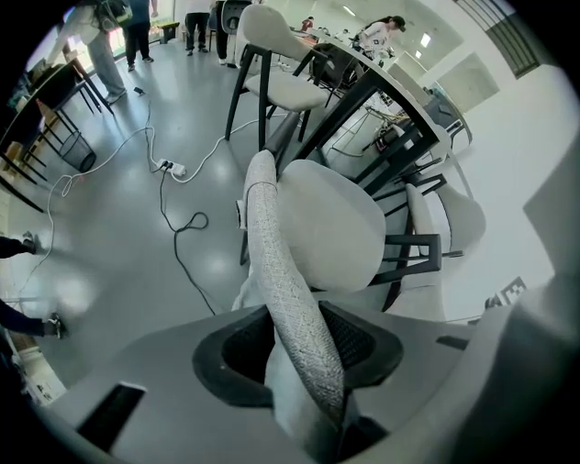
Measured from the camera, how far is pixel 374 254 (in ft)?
1.305

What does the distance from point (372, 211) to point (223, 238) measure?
0.674m

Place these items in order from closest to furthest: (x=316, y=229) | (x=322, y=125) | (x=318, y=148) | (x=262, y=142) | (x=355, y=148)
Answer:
(x=316, y=229), (x=322, y=125), (x=262, y=142), (x=318, y=148), (x=355, y=148)

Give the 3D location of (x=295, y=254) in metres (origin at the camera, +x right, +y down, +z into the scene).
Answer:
(0.014, 0.054, 0.327)

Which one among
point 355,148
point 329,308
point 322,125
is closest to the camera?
point 329,308

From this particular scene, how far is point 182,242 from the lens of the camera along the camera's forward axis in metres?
0.600

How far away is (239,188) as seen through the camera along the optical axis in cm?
75.5

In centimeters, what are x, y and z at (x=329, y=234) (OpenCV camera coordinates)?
(10.6, 0.6, 36.0)

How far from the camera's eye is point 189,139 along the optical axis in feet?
2.302

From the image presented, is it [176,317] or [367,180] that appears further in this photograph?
[367,180]

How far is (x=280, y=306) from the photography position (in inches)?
3.09

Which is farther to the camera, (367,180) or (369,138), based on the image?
(369,138)

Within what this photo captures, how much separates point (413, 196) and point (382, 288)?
0.742m

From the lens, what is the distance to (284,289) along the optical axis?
0.272 feet

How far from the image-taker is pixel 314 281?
343mm

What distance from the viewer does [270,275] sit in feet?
0.288

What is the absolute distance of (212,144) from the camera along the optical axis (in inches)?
29.36

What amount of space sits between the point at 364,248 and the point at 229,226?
62.9cm

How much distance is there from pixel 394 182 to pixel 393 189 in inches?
4.52

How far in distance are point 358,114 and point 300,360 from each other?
240.0cm

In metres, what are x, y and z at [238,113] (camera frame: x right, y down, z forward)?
(-0.410, -0.936, 0.862)

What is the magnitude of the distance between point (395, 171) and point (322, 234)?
0.460m
